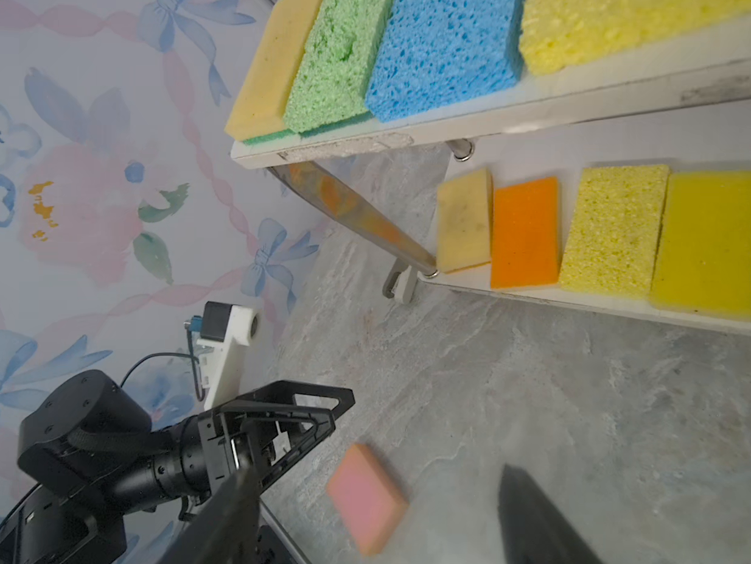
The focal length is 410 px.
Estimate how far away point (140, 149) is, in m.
0.61
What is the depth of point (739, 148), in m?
0.35
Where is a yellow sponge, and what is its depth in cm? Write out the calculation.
Position in the image: (710, 260)
Opposite edges: (704, 313), (721, 171)
Size in pixels = √((721 - 704)² + (313 - 171)²) = 143 px
Physical size ≈ 11.4 cm
Depth = focal length × physical size / size in pixels = 410 × 11.4 / 143 = 32.7 cm
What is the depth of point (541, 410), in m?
0.44
